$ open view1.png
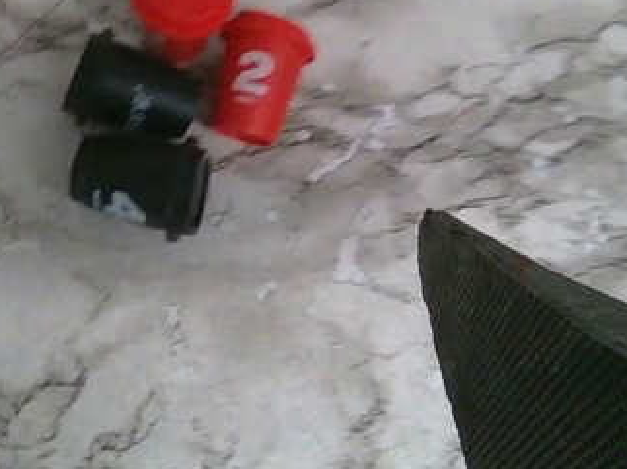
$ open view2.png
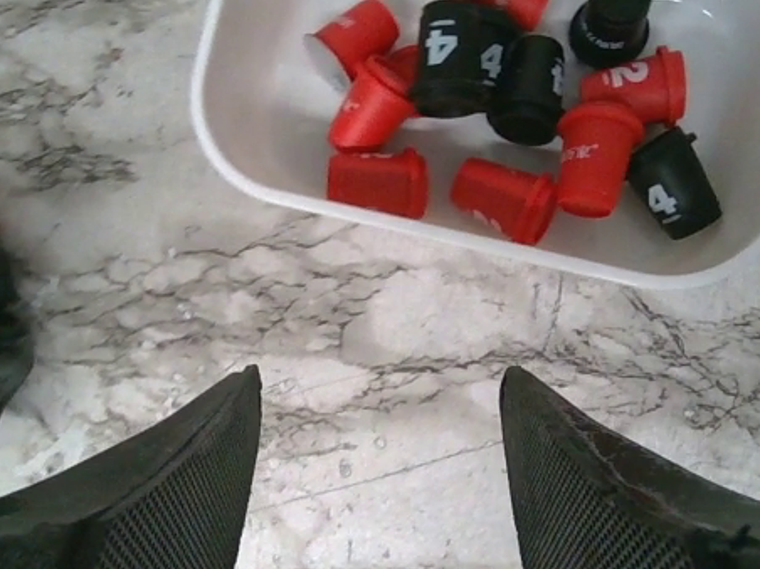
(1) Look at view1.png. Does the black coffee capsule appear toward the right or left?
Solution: left
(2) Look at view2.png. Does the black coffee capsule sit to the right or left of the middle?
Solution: right
